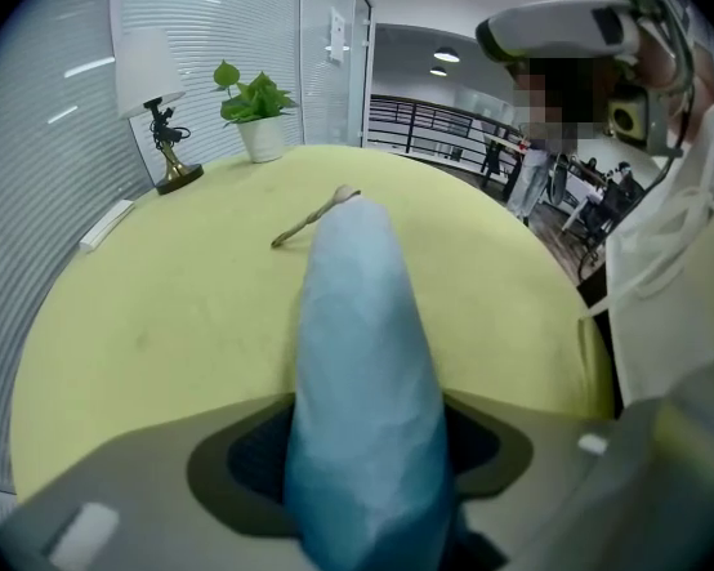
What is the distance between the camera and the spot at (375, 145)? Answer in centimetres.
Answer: 305.7
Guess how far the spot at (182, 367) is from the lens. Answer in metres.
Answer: 0.106
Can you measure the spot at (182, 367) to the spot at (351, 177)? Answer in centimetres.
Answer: 34.7
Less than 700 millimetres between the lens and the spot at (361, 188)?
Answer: Yes
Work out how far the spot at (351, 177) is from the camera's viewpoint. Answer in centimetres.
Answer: 31.8
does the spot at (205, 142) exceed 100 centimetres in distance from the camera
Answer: No
